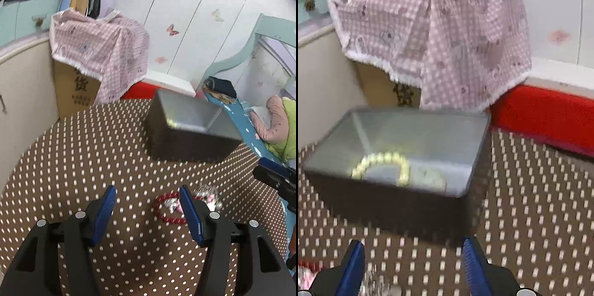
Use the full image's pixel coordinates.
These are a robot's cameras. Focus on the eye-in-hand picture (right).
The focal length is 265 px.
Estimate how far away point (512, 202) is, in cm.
22.5
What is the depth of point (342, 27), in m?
0.859
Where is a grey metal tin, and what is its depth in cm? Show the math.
Pixel: (331, 160)
Opposite edges: (379, 228), (408, 108)
Size in pixels = √((408 − 379)² + (228 − 108)²) = 123 px
True size ≈ 11.3 cm
Depth = focal length × true size ÷ size in pixels = 265 × 11.3 ÷ 123 = 24.3 cm
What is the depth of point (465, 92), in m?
0.840
